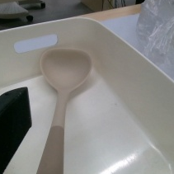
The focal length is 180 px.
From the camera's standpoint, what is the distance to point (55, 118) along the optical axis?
0.190 m

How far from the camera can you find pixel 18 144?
0.084m

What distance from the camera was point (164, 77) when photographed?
20.1 cm

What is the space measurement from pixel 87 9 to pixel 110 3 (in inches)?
15.23

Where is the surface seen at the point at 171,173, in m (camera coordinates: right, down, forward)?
(0.102, 0.104, 0.214)

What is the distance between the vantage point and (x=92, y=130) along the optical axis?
0.251 metres

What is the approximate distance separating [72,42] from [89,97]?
0.331 ft

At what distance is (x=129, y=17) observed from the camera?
20.18 inches

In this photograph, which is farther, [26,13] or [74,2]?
[74,2]

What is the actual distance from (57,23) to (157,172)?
250 mm

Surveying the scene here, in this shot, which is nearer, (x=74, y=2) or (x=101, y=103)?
(x=101, y=103)

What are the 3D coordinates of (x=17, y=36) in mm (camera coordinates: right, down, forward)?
(-102, -74, 263)

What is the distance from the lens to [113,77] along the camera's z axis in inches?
11.47

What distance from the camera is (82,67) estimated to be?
0.307 m

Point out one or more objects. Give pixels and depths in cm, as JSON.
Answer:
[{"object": "spoon", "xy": [63, 92], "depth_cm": 26.7}]

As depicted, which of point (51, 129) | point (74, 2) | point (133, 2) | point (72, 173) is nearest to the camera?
point (51, 129)

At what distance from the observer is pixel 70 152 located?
0.748 ft

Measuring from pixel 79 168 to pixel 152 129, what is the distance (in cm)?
10.8
